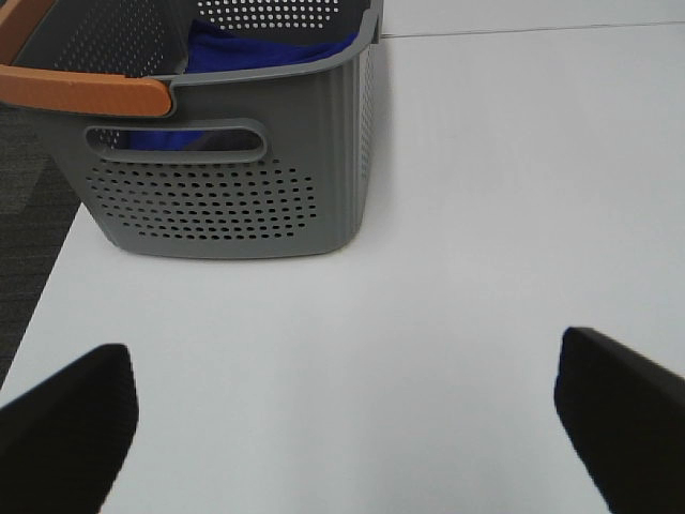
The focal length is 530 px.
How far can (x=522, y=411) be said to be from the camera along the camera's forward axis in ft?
1.183

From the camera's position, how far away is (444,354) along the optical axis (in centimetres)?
38.9

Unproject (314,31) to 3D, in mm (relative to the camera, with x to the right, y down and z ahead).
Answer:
(-30, -226, 595)

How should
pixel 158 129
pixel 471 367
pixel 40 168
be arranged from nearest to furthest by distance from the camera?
1. pixel 158 129
2. pixel 471 367
3. pixel 40 168

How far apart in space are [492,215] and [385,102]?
0.640 ft

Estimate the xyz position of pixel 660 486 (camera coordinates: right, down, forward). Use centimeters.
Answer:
(5.2, 4.1, 8.7)

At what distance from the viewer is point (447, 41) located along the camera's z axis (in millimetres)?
667

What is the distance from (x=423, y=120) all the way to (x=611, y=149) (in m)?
0.187

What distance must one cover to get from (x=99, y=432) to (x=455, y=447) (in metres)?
0.290

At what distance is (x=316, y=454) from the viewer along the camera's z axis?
0.349 metres

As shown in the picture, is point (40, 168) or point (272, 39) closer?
point (272, 39)

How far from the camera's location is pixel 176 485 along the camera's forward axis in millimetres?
337

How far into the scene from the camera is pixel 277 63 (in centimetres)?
56.2

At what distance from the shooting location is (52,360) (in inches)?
15.74

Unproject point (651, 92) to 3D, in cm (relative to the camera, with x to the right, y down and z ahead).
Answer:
(33.8, -15.3, 58.1)

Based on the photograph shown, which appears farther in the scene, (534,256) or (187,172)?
(534,256)

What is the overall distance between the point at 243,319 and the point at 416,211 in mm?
184

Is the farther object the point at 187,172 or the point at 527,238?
the point at 527,238

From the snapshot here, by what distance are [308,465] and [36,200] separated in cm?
153.4

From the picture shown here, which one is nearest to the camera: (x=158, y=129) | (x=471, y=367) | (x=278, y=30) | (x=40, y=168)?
(x=158, y=129)

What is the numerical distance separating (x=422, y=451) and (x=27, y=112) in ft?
1.083

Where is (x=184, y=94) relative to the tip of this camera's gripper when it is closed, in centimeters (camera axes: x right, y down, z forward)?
(-9.1, -11.2, 18.8)

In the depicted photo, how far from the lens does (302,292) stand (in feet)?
1.410

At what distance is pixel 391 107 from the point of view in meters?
0.585

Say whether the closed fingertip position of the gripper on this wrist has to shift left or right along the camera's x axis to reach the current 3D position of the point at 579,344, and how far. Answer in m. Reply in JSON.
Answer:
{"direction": "right", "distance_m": 0.050}

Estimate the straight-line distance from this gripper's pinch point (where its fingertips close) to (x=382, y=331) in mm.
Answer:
288

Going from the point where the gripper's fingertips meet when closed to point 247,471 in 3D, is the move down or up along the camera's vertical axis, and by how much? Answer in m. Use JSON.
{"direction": "down", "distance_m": 0.121}
